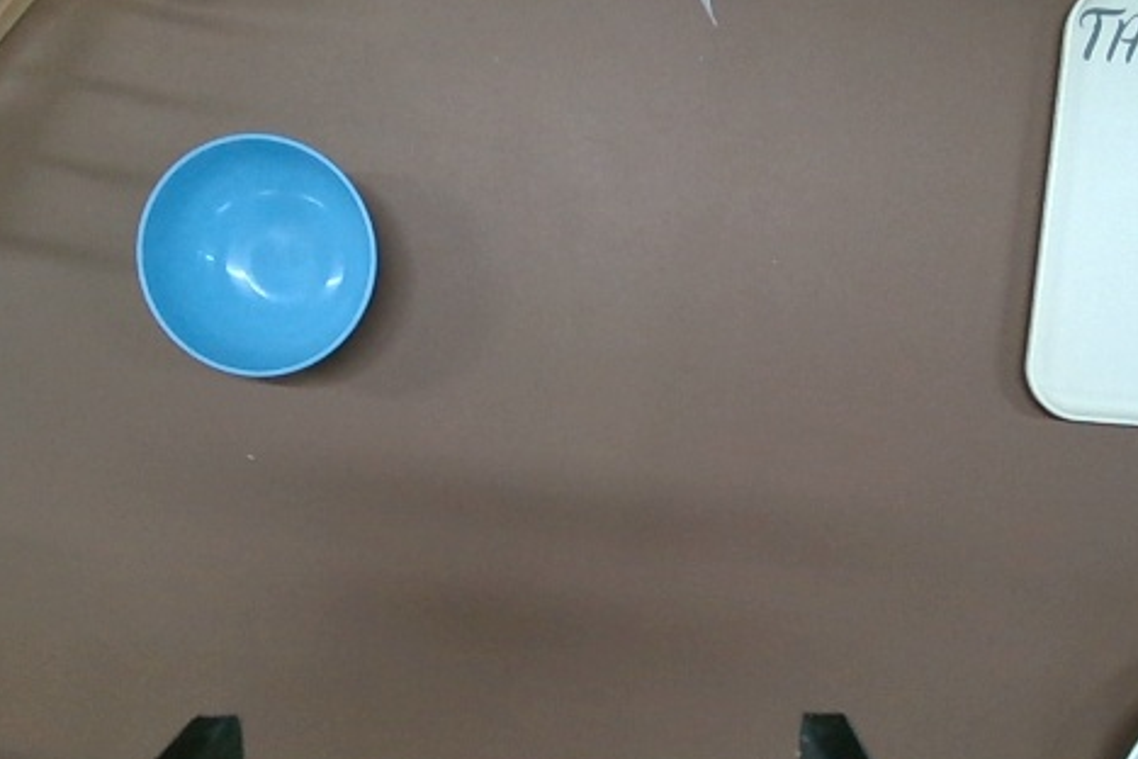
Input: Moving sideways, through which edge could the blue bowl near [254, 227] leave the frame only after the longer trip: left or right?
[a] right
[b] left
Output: a
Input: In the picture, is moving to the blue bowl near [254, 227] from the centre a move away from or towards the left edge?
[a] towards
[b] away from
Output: a
